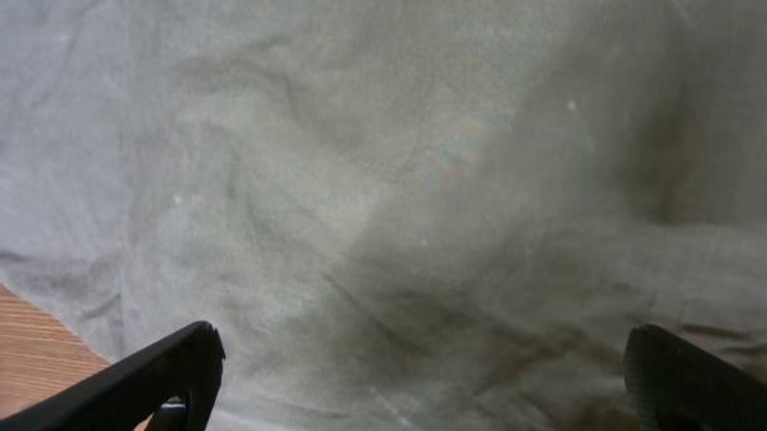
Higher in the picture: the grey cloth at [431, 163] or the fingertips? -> The grey cloth at [431, 163].
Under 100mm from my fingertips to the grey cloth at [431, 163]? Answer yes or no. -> Yes.
